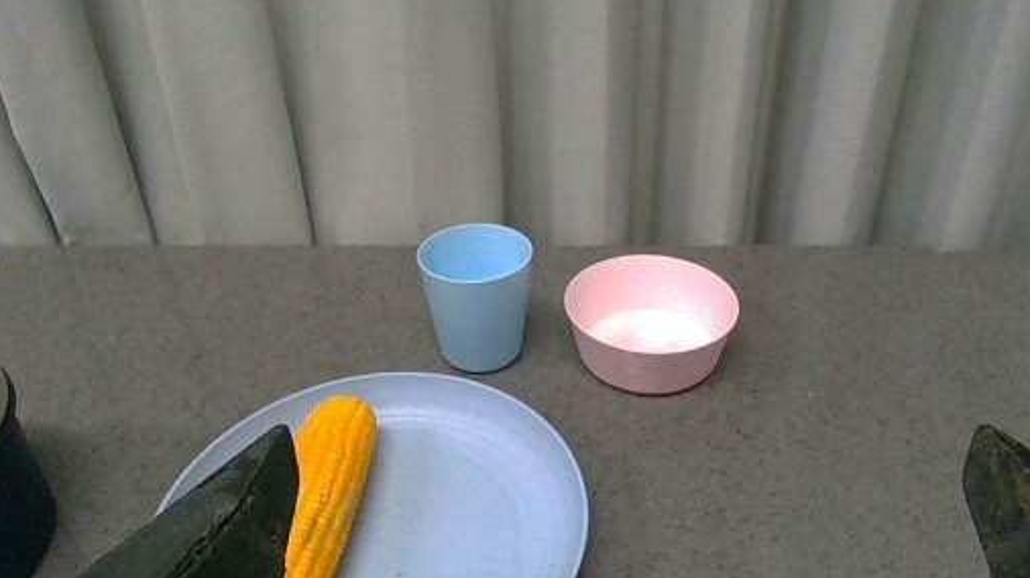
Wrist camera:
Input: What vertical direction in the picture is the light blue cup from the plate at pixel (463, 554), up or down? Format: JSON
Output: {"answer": "up"}
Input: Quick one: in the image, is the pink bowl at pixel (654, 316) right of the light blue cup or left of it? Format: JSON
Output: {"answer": "right"}
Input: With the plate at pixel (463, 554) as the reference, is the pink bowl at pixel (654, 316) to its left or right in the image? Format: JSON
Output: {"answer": "right"}
